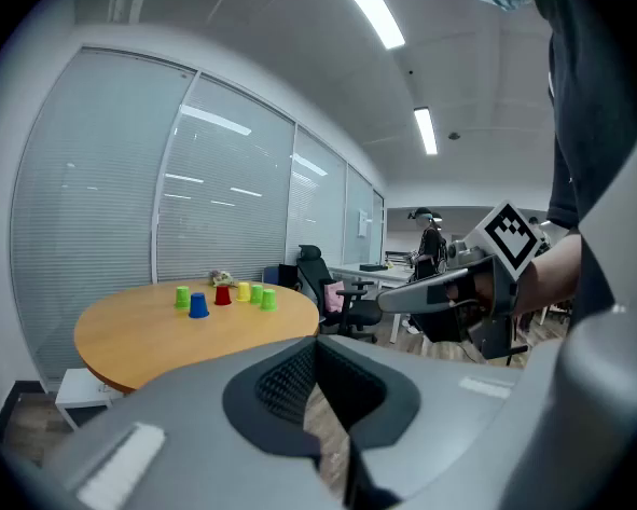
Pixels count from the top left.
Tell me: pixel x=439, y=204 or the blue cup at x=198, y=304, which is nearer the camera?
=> The blue cup at x=198, y=304.
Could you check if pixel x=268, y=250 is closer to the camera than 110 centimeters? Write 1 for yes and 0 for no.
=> 0
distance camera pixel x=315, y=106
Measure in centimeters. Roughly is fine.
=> Around 166 centimeters.
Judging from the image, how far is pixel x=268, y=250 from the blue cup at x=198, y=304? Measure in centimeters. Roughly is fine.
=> Around 104 centimeters.
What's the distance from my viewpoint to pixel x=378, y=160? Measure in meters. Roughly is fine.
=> Around 3.30 meters.
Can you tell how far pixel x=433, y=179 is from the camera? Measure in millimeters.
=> Around 3422 millimeters.
